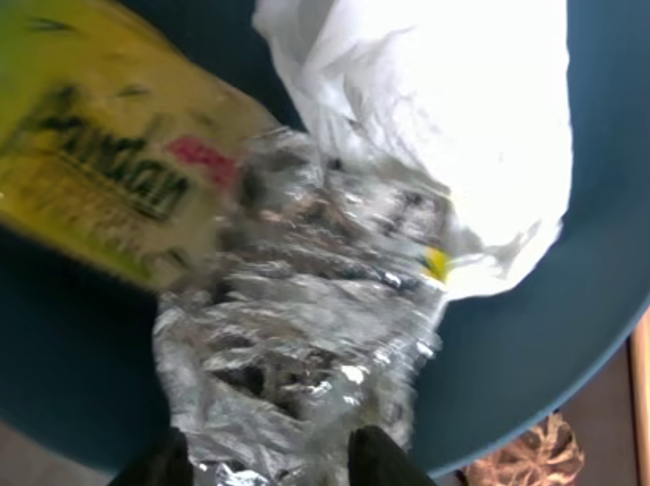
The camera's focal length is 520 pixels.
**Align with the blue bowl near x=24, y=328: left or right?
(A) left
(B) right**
A

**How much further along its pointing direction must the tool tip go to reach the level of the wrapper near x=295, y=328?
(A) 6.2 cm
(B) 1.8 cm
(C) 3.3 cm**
B

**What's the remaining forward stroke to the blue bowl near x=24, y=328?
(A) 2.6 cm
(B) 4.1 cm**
A

